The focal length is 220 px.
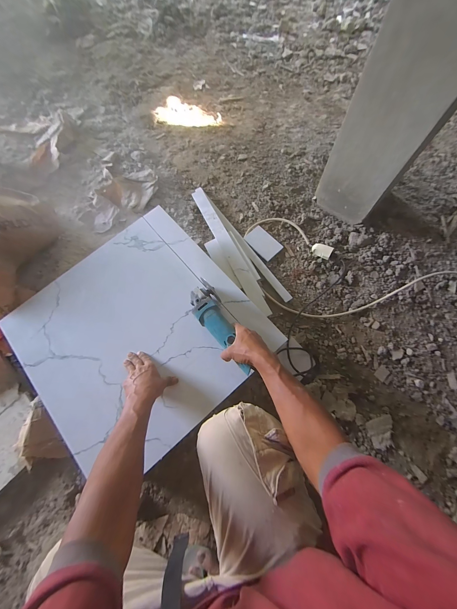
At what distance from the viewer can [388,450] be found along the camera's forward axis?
0.61m

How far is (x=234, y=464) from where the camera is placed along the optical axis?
360mm

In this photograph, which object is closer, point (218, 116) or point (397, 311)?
point (397, 311)

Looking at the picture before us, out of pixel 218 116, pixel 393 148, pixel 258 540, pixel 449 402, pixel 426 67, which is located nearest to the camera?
pixel 258 540

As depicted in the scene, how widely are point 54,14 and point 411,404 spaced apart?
2.74m

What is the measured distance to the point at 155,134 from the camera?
3.432 ft

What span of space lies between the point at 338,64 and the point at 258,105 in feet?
1.77

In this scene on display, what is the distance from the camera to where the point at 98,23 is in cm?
136.7

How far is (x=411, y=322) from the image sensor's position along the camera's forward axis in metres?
0.72

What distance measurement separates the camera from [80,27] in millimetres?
1350

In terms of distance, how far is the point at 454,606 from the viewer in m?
0.14

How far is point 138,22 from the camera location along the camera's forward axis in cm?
137.5

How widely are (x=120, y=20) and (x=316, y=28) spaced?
119.8 centimetres

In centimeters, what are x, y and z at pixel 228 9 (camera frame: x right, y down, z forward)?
(0.0, -183.2, 139.3)

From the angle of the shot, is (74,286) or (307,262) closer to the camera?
(74,286)

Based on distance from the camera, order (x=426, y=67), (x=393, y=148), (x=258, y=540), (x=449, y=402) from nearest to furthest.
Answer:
(x=258, y=540) → (x=426, y=67) → (x=393, y=148) → (x=449, y=402)

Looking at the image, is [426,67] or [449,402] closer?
[426,67]

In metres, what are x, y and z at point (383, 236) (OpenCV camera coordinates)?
(0.558, -0.245, 0.790)

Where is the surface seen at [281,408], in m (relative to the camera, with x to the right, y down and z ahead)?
(0.097, 0.189, 0.393)

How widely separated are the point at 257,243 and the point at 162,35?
1.51 metres

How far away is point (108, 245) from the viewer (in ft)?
2.31

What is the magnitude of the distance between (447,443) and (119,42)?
2.42 metres

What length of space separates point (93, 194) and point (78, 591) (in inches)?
40.49
